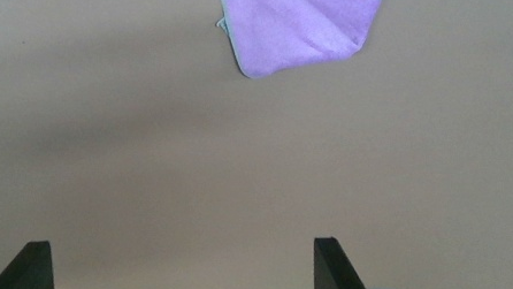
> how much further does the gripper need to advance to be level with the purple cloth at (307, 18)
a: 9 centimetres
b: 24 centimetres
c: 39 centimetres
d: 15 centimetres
c
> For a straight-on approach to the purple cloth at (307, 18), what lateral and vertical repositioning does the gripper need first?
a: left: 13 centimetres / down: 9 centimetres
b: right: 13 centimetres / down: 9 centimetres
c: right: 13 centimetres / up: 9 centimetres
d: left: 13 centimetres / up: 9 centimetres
c
